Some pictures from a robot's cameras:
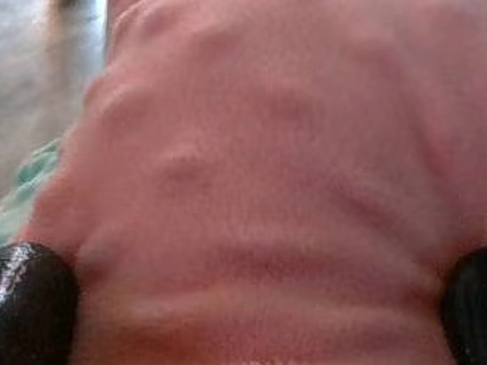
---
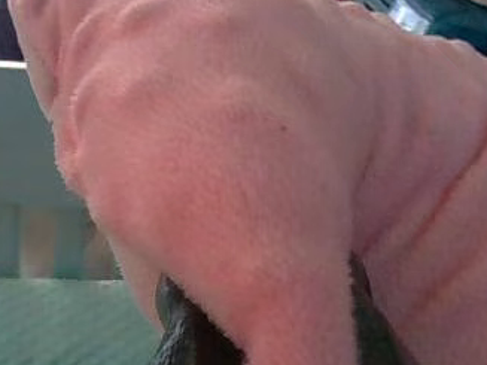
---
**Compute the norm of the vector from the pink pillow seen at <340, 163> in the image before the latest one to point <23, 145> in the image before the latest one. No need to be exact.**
644mm

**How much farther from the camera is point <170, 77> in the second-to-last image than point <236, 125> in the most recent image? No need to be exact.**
34mm

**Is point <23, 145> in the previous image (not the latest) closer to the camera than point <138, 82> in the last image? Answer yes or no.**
no

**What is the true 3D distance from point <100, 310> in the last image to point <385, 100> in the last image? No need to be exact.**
707mm

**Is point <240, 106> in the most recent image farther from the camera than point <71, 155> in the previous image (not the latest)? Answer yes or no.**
no

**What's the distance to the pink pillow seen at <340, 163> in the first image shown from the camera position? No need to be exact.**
97mm

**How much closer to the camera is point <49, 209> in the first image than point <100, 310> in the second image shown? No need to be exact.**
658mm

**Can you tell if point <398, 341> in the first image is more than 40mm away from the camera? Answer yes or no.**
yes

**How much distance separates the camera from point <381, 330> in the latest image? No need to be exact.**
63mm

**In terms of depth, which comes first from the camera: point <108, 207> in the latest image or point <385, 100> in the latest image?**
point <108, 207> in the latest image

